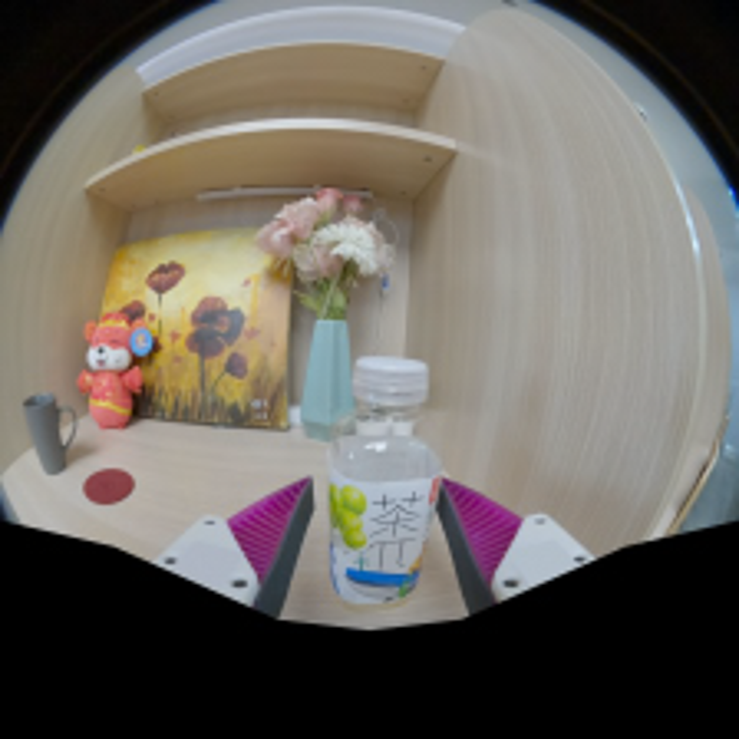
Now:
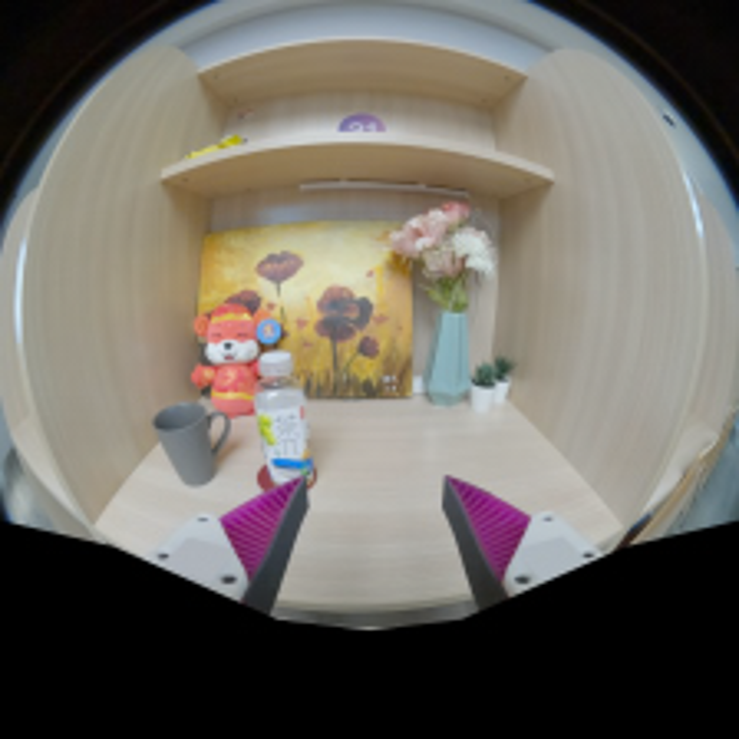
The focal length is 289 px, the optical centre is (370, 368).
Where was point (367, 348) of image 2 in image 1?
[235, 366]
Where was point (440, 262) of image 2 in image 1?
[311, 258]
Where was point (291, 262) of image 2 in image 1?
[176, 272]
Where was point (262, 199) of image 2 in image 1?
[168, 212]
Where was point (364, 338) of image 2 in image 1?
[232, 354]
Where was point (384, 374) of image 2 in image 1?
[253, 398]
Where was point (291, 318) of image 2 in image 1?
[167, 330]
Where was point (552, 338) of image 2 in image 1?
[457, 344]
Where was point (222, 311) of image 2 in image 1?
[106, 318]
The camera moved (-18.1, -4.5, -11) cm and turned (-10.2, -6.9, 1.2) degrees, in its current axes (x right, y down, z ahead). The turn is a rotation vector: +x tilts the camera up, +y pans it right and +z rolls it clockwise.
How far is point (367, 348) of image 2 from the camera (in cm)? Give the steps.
In image 1: (235, 366)
Lens distortion: too large to triangulate
Depth ≈ 61.9 cm
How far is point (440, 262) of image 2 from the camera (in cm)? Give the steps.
In image 1: (311, 258)
Lens distortion: too large to triangulate
Depth ≈ 51.5 cm
